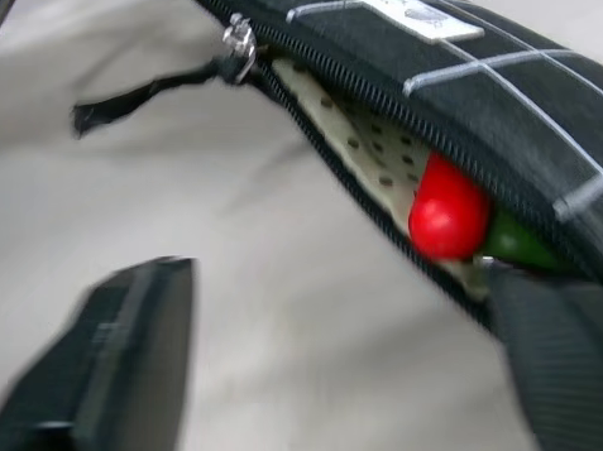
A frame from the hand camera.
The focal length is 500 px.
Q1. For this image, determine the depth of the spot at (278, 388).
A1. Along the camera's viewing axis, the spot at (278, 388) is 15.5 centimeters out.

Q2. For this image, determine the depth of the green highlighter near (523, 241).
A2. Along the camera's viewing axis, the green highlighter near (523, 241) is 10.6 centimeters out.

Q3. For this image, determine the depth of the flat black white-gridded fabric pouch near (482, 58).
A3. Along the camera's viewing axis, the flat black white-gridded fabric pouch near (482, 58) is 12.9 centimeters out.

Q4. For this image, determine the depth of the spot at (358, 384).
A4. Along the camera's viewing axis, the spot at (358, 384) is 15.0 centimeters out.

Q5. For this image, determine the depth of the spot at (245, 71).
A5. Along the camera's viewing axis, the spot at (245, 71) is 13.9 centimeters out.

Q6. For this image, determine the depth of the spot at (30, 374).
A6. Along the camera's viewing axis, the spot at (30, 374) is 5.9 centimeters out.

